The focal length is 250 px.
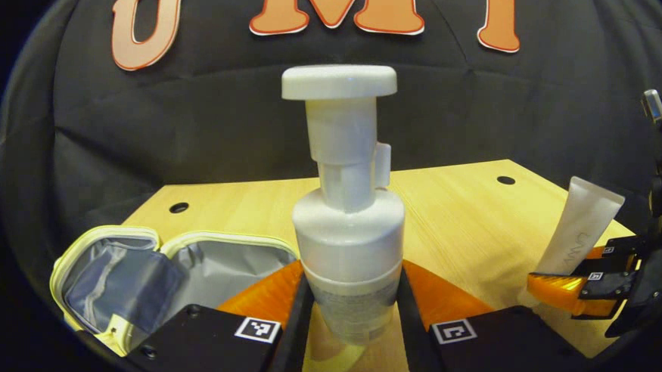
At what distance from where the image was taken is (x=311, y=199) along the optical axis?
0.10 metres

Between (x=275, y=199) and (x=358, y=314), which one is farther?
(x=275, y=199)

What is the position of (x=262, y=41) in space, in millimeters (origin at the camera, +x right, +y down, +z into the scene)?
(-153, -336, 408)

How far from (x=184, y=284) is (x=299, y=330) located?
330 mm

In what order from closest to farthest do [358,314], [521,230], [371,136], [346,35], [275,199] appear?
1. [371,136]
2. [358,314]
3. [521,230]
4. [346,35]
5. [275,199]

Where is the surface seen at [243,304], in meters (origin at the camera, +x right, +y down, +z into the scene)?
(-0.040, 0.061, 0.092)

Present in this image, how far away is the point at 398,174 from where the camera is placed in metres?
0.63

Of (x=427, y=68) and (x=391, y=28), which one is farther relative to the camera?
(x=427, y=68)

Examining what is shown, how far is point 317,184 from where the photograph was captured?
0.63m

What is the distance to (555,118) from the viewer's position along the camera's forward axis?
0.53m

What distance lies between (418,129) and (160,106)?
676 mm

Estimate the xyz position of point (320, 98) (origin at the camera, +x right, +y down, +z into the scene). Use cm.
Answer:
(-0.4, -2.9, 6.7)

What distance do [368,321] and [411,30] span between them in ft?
1.85

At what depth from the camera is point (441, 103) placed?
512 millimetres

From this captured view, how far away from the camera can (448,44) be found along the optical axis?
41.2 centimetres

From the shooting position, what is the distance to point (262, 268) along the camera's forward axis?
1.066 ft

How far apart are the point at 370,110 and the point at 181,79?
22.94 inches

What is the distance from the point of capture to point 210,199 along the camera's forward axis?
591 mm

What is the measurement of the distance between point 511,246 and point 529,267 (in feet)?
0.20

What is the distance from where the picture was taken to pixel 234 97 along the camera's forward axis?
48.8 cm

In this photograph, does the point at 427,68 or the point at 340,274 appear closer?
the point at 340,274

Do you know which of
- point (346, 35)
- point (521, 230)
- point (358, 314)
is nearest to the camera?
point (358, 314)

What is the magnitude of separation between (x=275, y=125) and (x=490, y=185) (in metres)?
0.55
